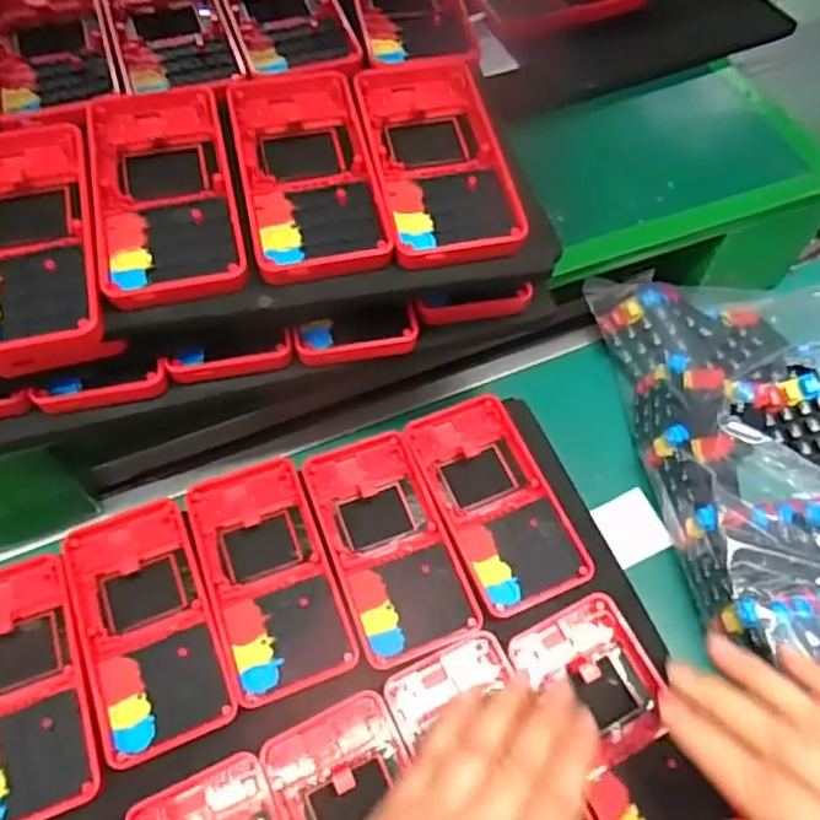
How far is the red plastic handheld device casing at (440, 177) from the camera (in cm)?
35.5
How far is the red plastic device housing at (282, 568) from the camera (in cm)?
37.6
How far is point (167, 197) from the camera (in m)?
0.33
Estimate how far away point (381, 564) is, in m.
0.38
